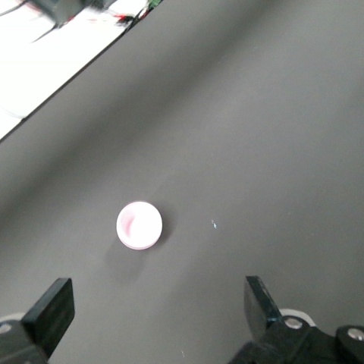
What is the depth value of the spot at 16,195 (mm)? Approx. 552 millimetres
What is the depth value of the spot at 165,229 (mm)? Approx. 575 millimetres
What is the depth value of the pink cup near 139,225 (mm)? Approx. 508 millimetres
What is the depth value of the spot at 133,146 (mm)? Approx. 611 millimetres
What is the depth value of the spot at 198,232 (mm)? Approx. 583 millimetres
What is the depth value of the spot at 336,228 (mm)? Approx. 625 millimetres
